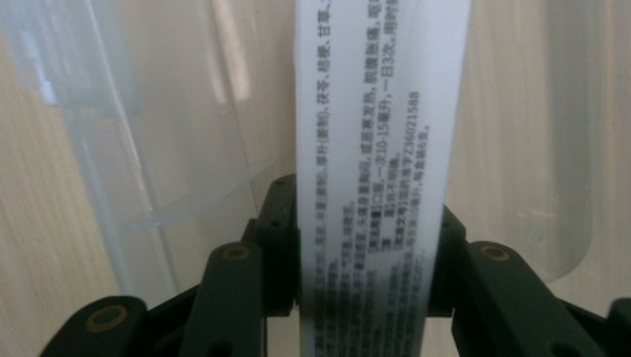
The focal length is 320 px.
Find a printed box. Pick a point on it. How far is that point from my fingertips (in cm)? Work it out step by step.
Where the fingertips would meet: at (340, 197), depth ≈ 11.2 cm
Printed box: at (380, 149), depth ≈ 6.1 cm
Forward = object depth − fingertip depth = 6.1 − 11.2 = -5.1 cm
Right of the fingertips ≈ 0.4 cm
Down from the fingertips ≈ -1.2 cm
Distance = √(forward² + right² + down²) = √((-5.1)² + 0.4² + (-1.2)²) = 5.3 cm
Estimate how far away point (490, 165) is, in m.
0.17
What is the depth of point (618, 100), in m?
0.16
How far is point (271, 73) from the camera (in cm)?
16.4
